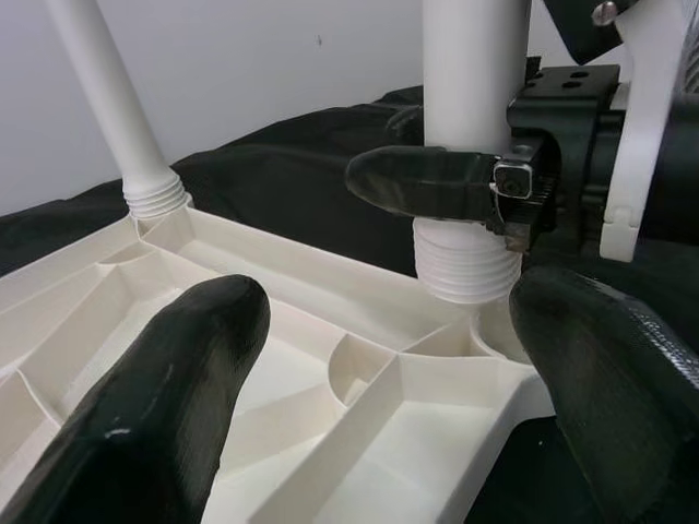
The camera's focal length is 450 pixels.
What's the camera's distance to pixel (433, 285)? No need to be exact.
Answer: approx. 0.19 m
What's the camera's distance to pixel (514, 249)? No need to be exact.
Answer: approx. 0.15 m
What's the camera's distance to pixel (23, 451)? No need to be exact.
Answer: approx. 0.22 m
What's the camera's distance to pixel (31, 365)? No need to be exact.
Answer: approx. 0.25 m
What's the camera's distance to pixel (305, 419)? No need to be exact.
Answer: approx. 0.22 m
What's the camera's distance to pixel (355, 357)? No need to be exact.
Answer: approx. 0.23 m
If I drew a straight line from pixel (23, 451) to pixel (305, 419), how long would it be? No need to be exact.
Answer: approx. 0.14 m
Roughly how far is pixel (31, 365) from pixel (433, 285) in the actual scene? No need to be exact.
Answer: approx. 0.23 m
